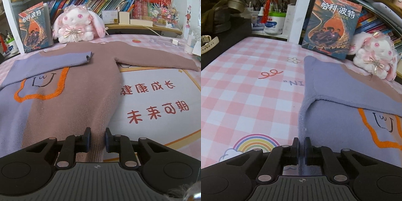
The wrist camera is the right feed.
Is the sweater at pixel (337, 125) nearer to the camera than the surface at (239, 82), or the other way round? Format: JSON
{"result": "sweater at pixel (337, 125)"}
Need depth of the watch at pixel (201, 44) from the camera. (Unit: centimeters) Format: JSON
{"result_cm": 25.6}
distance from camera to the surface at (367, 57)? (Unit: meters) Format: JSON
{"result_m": 0.415}
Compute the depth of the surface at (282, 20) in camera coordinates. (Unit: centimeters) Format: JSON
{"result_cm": 45.8}
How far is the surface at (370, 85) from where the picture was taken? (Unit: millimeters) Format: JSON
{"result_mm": 338}
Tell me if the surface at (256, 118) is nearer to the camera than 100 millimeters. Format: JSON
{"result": false}
